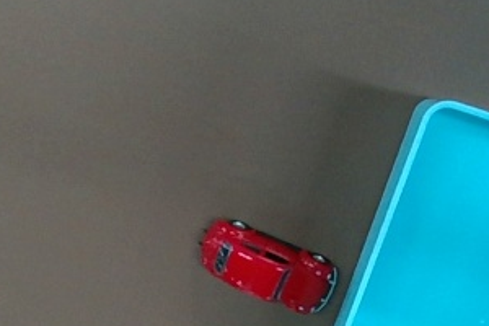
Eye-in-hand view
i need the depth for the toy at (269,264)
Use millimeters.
Its depth is about 469 millimeters.
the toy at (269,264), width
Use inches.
Close to 2 inches.
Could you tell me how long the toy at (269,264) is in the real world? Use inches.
Looks like 4 inches.
